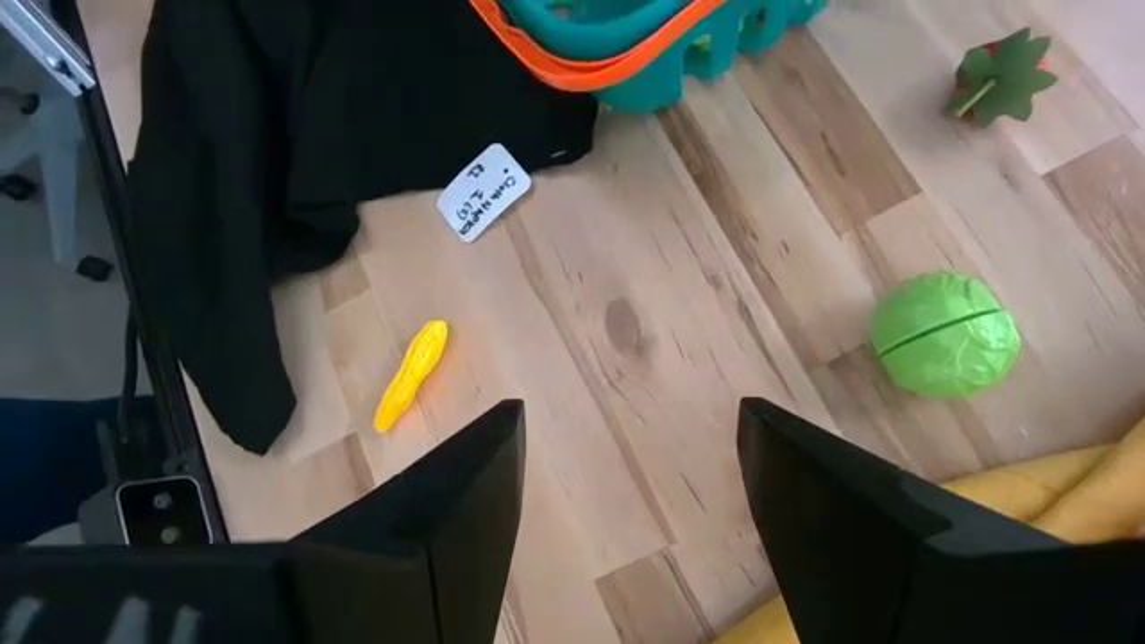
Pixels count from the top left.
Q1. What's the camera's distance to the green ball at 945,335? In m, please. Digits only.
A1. 0.219

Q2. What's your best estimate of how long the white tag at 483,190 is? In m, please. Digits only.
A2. 0.052

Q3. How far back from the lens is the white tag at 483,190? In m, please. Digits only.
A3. 0.316

